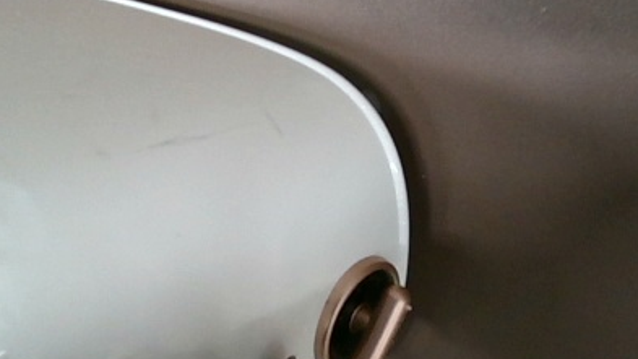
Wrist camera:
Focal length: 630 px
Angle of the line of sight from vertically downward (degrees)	46 deg
